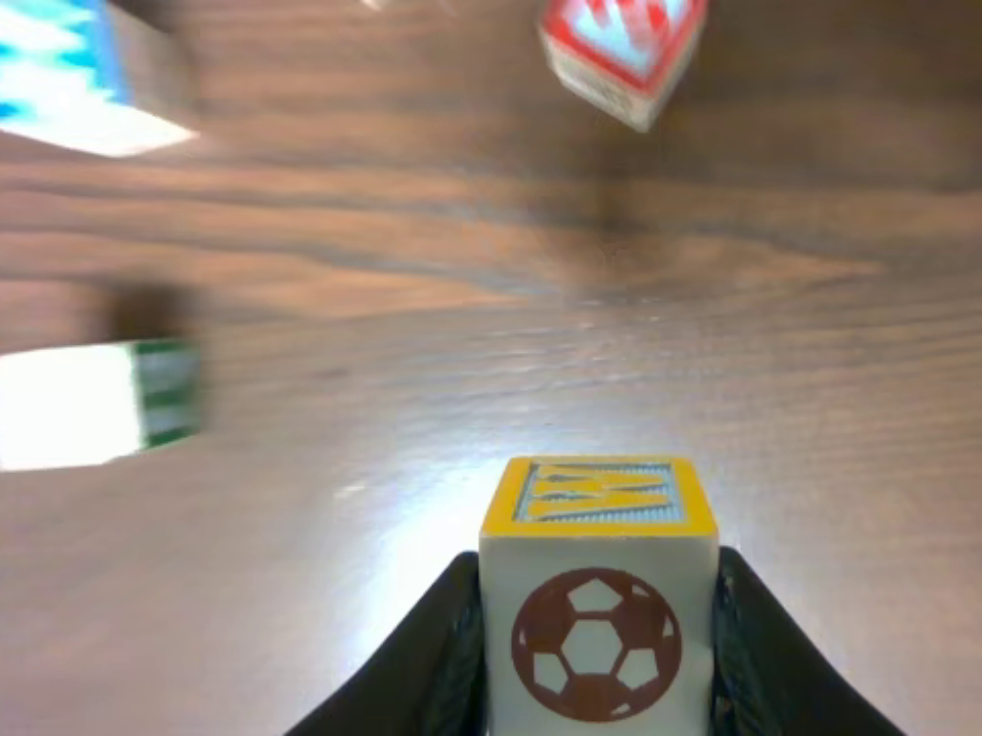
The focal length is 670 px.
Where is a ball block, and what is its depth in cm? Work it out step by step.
Location: (86, 405)
Edge pixels: (83, 346), (94, 464)
Span in pixels = sqrt((94 - 83)**2 + (464 - 346)**2) = 119 px
Actual span ~ 3.1 cm
Depth = focal length * actual span / span in pixels = 670 * 3.1 / 119 = 17.5 cm
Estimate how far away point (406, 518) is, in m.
0.202
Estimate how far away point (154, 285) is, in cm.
19.8
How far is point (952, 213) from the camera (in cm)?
18.6
